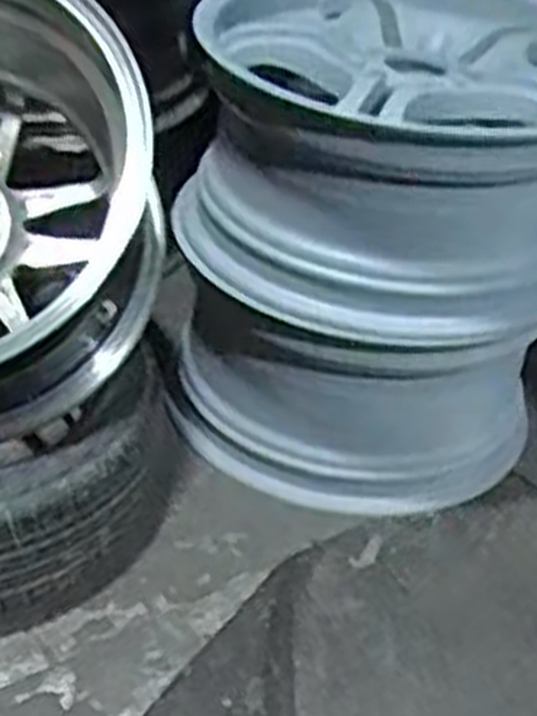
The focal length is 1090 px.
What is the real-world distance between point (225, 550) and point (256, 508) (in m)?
0.077

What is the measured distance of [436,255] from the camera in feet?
3.883

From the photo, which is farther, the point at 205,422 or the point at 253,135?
the point at 205,422

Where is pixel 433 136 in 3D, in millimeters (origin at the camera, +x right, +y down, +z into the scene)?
(154, -206, 1089)

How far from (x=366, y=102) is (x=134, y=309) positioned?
30.7cm

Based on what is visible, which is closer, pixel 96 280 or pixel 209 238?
pixel 96 280

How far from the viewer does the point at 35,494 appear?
0.993m

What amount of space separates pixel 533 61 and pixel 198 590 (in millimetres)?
667

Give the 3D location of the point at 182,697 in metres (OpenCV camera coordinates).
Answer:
(-0.079, 0.315, 0.974)

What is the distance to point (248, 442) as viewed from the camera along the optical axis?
4.190 feet

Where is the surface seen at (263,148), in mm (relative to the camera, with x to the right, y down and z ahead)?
(-7, -208, 1136)

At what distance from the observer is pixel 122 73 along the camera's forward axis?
1.009 m

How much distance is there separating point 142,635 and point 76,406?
0.855 ft

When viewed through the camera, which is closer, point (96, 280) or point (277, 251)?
point (96, 280)

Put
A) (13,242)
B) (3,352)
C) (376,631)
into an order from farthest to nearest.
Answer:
(13,242) → (376,631) → (3,352)

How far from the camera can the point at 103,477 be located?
102.9 centimetres

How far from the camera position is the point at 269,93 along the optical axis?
1.104 meters

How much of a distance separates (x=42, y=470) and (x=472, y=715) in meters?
0.460

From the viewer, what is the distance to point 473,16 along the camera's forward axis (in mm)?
1256

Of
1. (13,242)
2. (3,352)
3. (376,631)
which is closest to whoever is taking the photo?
(3,352)

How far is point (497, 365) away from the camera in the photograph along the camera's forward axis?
123.3 centimetres

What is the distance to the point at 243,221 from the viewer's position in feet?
3.907

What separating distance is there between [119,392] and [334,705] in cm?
40.6
